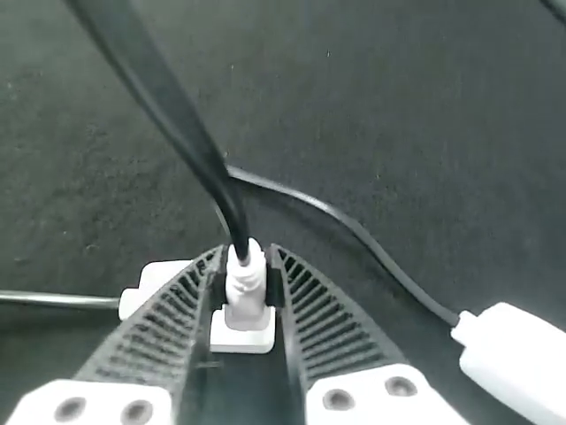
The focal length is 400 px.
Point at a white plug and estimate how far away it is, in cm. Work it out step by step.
Position in the image: (514, 354)
Edge pixels: (495, 396), (543, 321)
Size in the image = √((543 − 495)² + (396 − 321)²) = 89 px
Actual size ≈ 3.2 cm
Depth = focal length × actual size / size in the image = 400 × 3.2 / 89 = 14.4 cm
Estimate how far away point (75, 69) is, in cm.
22.6
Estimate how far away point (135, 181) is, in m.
0.189
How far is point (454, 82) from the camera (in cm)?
23.8
